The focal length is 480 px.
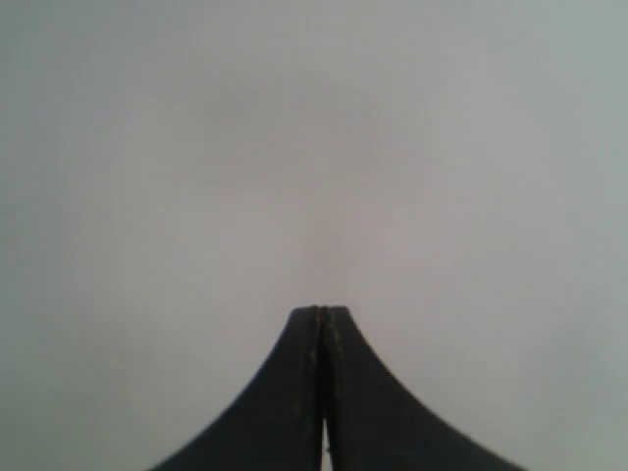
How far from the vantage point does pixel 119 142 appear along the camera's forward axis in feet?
1.181

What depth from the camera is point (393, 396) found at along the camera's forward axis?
7.7 cm

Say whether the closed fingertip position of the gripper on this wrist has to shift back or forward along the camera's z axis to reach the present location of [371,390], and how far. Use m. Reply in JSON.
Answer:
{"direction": "back", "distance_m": 0.041}

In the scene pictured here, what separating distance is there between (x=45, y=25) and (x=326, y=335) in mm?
359

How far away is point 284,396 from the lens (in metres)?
0.078

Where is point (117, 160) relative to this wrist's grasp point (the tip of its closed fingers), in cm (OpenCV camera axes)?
(-14.6, -7.1, 24.1)

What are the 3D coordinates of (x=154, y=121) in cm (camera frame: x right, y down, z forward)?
(-11.7, -6.9, 36.0)

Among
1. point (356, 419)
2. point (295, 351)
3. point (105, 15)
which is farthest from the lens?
point (105, 15)

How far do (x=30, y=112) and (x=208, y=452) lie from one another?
14.43 inches

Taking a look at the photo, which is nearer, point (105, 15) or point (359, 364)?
point (359, 364)

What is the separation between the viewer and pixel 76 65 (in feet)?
1.167

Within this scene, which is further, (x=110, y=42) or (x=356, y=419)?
(x=110, y=42)

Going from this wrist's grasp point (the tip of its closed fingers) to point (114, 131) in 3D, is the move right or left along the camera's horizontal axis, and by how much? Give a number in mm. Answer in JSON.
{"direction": "left", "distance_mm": 148}

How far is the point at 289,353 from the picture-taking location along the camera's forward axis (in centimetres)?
9.2

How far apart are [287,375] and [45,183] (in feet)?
1.114

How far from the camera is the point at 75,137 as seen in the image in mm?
359

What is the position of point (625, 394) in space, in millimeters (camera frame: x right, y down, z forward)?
(246, 142, 382)

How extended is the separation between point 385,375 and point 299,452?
26mm

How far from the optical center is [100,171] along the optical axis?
0.360 meters

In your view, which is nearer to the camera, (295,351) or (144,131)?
(295,351)

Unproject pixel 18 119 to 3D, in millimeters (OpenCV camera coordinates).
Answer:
(-215, -69, 357)

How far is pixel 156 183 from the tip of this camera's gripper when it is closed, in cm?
27.5

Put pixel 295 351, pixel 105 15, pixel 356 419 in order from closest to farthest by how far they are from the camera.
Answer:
pixel 356 419 < pixel 295 351 < pixel 105 15

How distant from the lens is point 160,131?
0.360 metres

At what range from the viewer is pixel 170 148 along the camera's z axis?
1.185 feet

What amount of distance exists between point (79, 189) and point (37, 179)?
0.031 meters

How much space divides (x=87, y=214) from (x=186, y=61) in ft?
0.443
